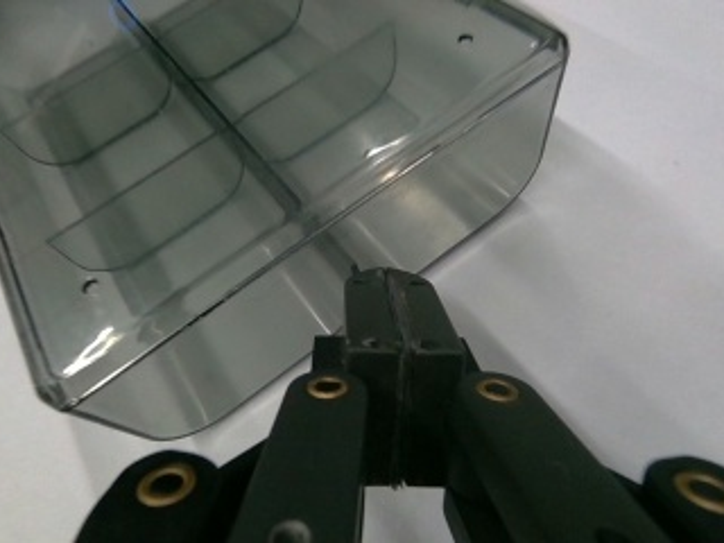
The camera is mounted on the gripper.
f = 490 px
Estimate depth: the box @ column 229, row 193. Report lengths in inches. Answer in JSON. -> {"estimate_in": 6.3}
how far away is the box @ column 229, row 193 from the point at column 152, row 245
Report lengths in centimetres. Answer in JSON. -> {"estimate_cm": 3.0}
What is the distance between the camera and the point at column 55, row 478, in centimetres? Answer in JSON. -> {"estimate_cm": 12.3}
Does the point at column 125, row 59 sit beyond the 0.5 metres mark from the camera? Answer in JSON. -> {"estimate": false}
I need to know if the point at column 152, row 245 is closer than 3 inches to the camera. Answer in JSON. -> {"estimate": false}
